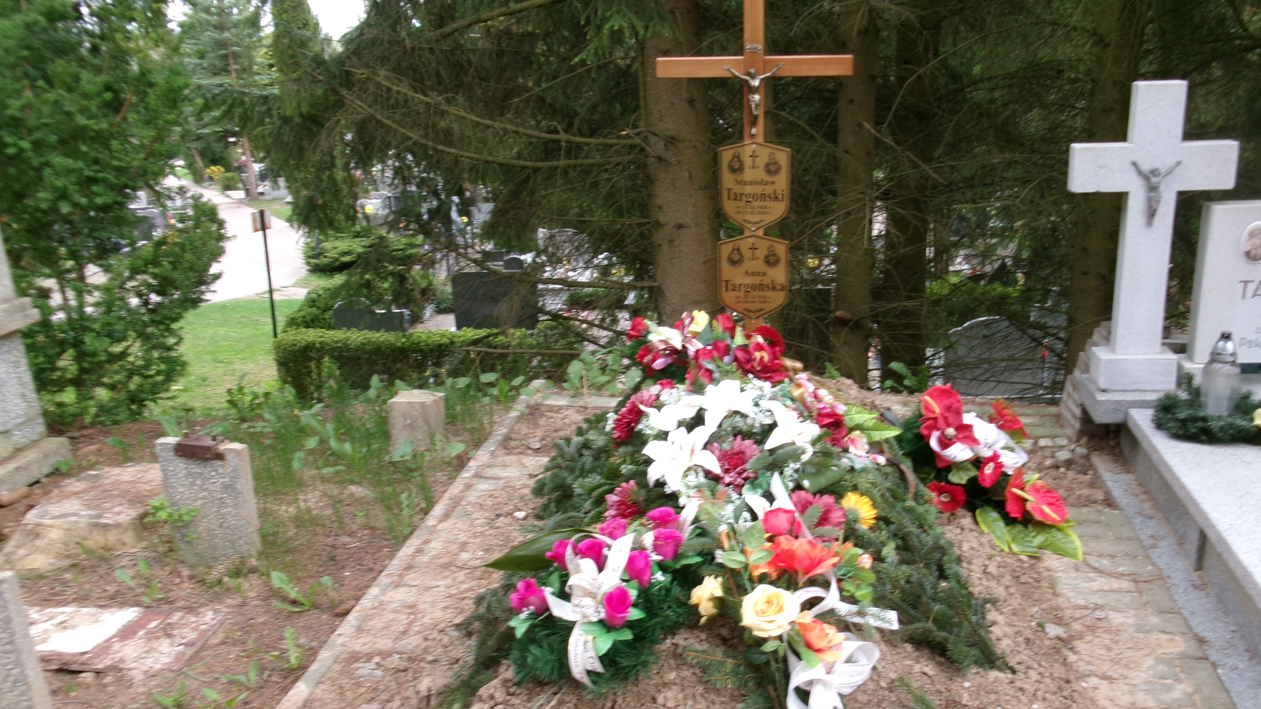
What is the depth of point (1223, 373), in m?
3.309
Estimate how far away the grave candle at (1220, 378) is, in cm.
336.7
